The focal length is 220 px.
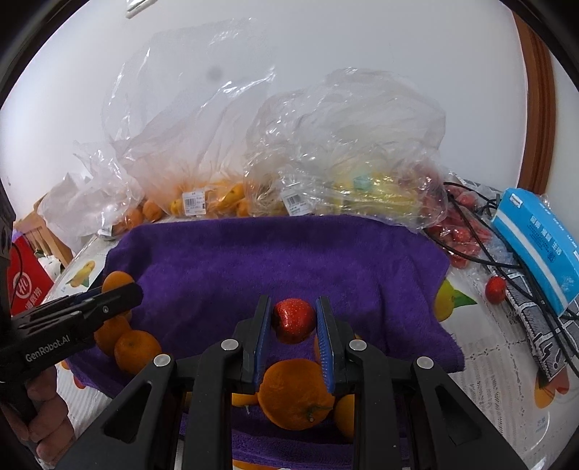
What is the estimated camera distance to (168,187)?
28.6cm

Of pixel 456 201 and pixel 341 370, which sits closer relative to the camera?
pixel 341 370

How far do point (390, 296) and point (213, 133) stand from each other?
0.24 meters

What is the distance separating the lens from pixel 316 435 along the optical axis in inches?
3.89

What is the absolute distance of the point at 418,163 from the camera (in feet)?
0.54

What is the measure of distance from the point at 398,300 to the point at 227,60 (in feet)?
1.05

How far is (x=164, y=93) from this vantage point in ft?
0.70

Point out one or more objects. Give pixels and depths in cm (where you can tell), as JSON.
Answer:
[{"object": "red strawberry", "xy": [292, 320], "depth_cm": 10.5}, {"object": "large tangerine", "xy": [295, 391], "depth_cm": 9.5}, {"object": "blue tissue pack", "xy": [535, 241]}]

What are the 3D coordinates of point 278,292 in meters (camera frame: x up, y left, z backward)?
(-0.042, 0.014, -0.197)

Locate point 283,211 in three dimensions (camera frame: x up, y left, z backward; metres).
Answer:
(0.042, 0.012, -0.266)

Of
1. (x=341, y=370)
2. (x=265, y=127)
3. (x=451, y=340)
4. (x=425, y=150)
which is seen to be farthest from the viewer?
(x=265, y=127)

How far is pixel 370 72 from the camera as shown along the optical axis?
0.09 meters

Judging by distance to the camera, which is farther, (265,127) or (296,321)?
(265,127)

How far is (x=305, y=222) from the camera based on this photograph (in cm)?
22.9

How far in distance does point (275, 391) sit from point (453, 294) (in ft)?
0.58

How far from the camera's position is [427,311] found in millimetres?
126

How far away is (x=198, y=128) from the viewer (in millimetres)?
198

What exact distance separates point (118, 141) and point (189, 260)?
0.16m
